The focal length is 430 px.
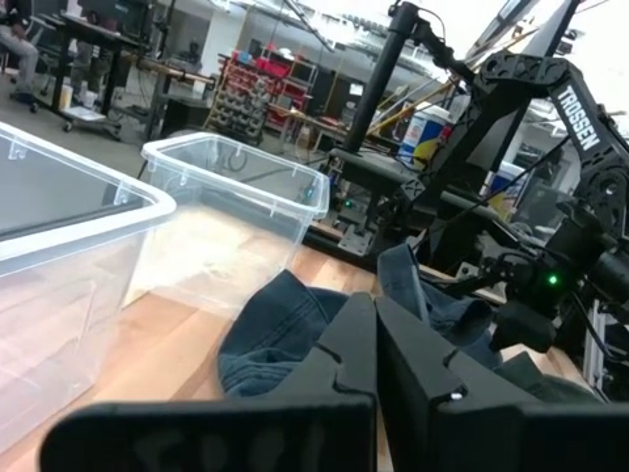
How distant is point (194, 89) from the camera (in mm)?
3851

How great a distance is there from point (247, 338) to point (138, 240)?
0.536 feet

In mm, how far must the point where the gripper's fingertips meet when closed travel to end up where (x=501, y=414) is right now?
68

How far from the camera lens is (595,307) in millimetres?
678

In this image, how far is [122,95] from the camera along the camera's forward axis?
157.34 inches

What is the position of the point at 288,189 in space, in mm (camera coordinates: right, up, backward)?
(-39, 73, -673)

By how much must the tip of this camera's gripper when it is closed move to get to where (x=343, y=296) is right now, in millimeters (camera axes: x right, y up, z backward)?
(16, -46, -353)

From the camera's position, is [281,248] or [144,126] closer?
[281,248]

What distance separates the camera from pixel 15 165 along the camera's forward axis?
1.161ft

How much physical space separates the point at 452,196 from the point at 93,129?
10.054 ft

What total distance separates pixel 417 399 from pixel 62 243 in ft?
0.68

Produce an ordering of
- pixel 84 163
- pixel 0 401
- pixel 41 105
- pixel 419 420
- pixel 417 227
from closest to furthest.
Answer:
pixel 419 420
pixel 0 401
pixel 84 163
pixel 417 227
pixel 41 105

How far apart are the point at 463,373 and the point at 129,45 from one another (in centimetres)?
436.5

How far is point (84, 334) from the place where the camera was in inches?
11.31

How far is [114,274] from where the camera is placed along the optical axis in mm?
285

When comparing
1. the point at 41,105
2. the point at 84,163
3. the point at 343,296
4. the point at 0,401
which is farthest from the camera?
the point at 41,105

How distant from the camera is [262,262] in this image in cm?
47.2

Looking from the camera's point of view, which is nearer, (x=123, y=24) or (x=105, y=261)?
(x=105, y=261)

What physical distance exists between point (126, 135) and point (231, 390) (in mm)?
3350

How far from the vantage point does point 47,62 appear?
3.86 meters

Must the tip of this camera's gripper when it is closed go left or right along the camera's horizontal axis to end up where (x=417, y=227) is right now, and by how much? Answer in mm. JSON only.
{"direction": "right", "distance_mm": 171}

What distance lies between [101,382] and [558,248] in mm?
475

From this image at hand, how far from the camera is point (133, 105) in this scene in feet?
13.01

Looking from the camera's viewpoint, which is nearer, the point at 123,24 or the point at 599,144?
the point at 599,144

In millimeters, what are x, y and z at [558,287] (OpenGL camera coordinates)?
(267, -57, -446)

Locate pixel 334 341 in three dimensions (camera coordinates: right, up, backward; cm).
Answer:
(0.4, -1.9, -7.8)

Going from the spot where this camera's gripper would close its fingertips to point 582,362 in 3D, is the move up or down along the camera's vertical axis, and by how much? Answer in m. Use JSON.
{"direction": "down", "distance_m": 0.184}
